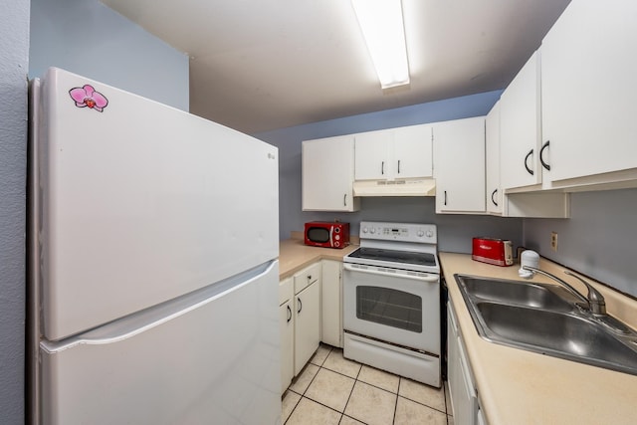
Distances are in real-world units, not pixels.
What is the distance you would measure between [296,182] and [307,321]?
163 cm

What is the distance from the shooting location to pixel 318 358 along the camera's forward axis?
6.52ft

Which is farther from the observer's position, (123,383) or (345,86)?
(345,86)

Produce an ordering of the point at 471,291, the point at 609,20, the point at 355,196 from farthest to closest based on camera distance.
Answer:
1. the point at 355,196
2. the point at 471,291
3. the point at 609,20

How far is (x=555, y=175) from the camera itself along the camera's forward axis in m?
0.86

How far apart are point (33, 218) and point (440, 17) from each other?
5.78 ft

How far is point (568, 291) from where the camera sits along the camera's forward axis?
1.16 meters

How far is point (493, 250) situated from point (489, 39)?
1.39 metres

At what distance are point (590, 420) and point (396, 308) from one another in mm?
1282

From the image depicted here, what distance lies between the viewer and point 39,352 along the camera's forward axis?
496mm

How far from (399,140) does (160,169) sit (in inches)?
73.2

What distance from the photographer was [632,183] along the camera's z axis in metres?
0.81

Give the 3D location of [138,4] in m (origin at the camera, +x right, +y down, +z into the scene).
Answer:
(-0.86, -0.99, 1.08)

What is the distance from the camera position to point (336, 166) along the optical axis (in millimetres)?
2254

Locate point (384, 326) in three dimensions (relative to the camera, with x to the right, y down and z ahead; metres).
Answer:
(0.52, 0.90, 1.79)

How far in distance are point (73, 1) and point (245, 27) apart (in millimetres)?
723

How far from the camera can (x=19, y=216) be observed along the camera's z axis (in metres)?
0.52

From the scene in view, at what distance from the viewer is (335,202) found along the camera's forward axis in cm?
226

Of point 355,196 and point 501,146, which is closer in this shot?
point 501,146

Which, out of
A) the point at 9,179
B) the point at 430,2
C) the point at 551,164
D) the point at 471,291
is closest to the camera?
the point at 9,179

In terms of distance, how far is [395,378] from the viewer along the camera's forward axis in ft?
5.73

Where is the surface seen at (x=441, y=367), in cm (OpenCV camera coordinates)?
(91, 115, 169)

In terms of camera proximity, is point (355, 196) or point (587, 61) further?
point (355, 196)
